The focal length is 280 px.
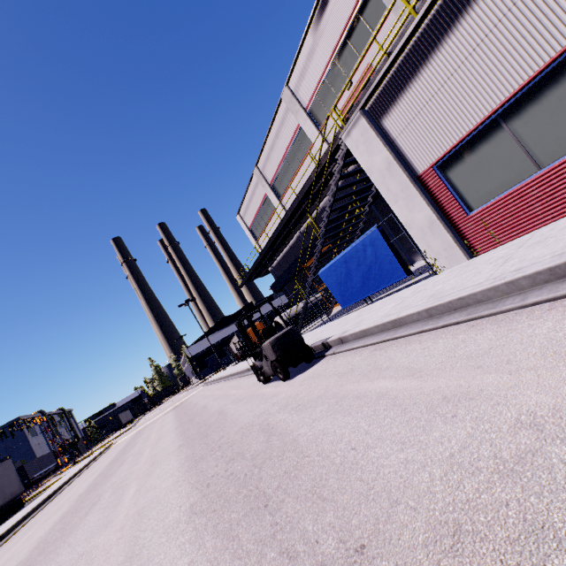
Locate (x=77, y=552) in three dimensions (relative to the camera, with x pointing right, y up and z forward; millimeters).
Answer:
(-3346, -4382, 4605)

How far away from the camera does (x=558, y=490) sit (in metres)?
1.34

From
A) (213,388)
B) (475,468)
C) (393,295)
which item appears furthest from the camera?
(213,388)

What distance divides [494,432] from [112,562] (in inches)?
179

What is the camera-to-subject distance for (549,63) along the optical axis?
4.90 meters

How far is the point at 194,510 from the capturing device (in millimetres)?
3484

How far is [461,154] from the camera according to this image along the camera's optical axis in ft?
21.7

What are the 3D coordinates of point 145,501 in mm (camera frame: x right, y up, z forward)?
(-2420, -3852, 4980)

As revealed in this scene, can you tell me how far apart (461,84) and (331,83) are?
13902 millimetres

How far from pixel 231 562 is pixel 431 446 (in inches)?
70.8

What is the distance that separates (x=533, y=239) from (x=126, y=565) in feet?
24.8

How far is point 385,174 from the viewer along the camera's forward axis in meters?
7.95

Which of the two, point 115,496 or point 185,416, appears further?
point 185,416

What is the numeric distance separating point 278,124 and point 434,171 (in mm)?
18403

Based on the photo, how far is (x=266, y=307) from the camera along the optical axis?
73.9 metres

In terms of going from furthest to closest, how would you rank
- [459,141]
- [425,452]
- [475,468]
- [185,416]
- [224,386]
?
[224,386], [185,416], [459,141], [425,452], [475,468]

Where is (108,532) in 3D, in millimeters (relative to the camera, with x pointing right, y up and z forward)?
(-2840, -4062, 4602)

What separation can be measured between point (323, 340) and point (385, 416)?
548cm

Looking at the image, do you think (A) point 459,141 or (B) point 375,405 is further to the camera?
(A) point 459,141

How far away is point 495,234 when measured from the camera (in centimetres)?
664

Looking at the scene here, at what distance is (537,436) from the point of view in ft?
5.49

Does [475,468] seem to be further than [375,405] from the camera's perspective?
No

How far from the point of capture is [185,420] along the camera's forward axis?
42.1ft
